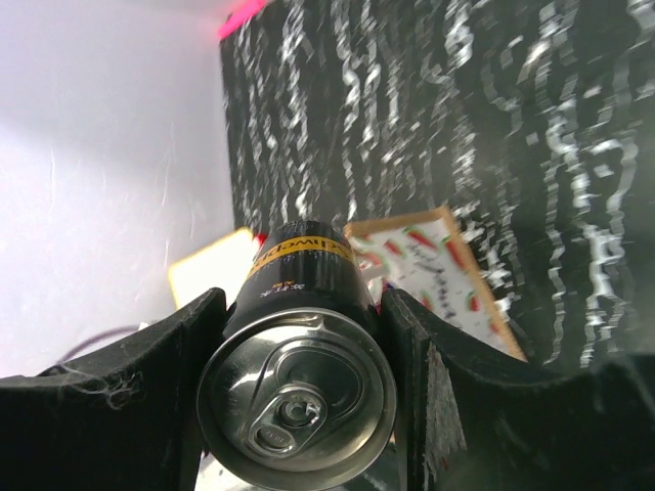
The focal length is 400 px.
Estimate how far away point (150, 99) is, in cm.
76.9
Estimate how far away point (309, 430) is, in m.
0.104
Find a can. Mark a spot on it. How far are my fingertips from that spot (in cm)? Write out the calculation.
Where the fingertips would meet: at (306, 294), depth: about 14.9 cm
Can: at (297, 391), depth: about 10.1 cm
Forward = object depth - fingertip depth = 10.1 - 14.9 = -4.8 cm
Right of the fingertips: about 0.0 cm
Down from the fingertips: about 1.9 cm
Total distance = sqrt(forward^2 + right^2 + down^2) = sqrt((-4.8)^2 + 0.0^2 + 1.9^2) = 5.2 cm
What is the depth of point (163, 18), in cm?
76.5
